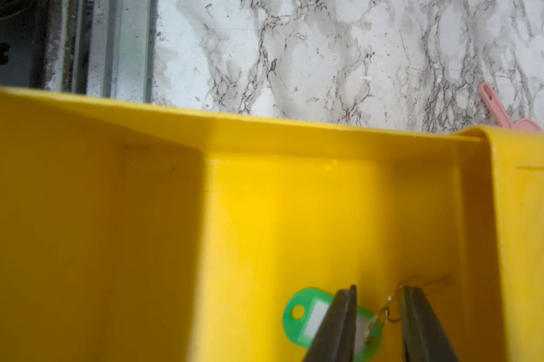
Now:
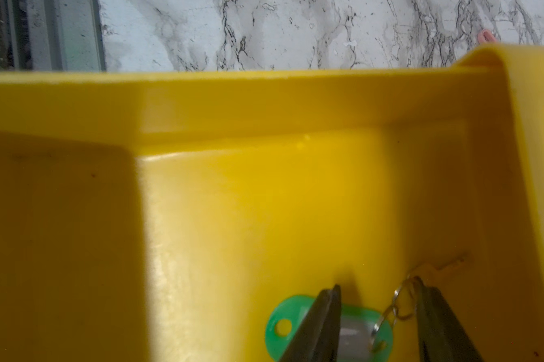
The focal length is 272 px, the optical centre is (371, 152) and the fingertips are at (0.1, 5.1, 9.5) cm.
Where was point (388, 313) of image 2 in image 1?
[381, 314]
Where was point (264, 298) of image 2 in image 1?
[285, 286]
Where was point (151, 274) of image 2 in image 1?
[204, 253]
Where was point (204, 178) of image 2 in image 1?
[253, 182]
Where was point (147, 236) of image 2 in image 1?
[205, 221]
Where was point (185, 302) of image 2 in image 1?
[226, 280]
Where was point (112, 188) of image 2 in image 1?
[185, 180]
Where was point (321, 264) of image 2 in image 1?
[333, 265]
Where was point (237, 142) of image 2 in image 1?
[283, 159]
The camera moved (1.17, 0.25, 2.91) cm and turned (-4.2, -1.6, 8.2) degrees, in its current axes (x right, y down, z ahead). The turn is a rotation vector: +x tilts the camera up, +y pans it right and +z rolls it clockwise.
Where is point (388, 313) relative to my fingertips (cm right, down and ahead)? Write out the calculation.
Match in image 1: (381, 314)
Lens distortion: small
Corrected for the turn = (381, 314) rotated by (4.2, 1.6, -8.2) degrees = (409, 285)
Disparity in y = 285 − 313 = -28 px
Pixels from centre = 285 − 152 = 133 px
Depth = (focal length × move down − pixels from centre × move ahead) / disparity = (272 × 0.25 − 133 × 2.91) / (-28) = (68 − 387.03) / (-28) = -319.03 / (-28) = 11.4 cm
Right of the camera ≈ 0.7 cm
Down from the camera ≈ 6.3 cm
Offset = (right, down, depth) − fingertips = (0.7, 6.3, 11.4) − (0.1, 5.1, 9.5) = (0.6, 1.2, 1.9) cm
Between the fingers? no
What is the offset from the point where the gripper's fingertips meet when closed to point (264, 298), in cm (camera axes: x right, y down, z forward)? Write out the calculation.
Match in image 1: (285, 286)
Lens distortion: small
Corrected for the turn = (285, 286) rotated by (4.2, 1.6, -8.2) degrees = (314, 271)
Disparity in x = 314 − 264 = 50 px
Pixels from centre = 314 − 371 = -57 px
Depth = (focal length × move right − pixels from centre × move ahead) / disparity = (272 × 1.17 − (-57) × 2.91) / 50 = (318.24 − (-165.87)) / 50 = 484.11 / 50 = 9.7 cm
Right of the camera ≈ -3.8 cm
Down from the camera ≈ 4.9 cm
Offset = (right, down, depth) − fingertips = (-3.8, 4.9, 9.7) − (0.1, 5.1, 9.5) = (-3.9, -0.2, 0.2) cm
Between the fingers? maybe
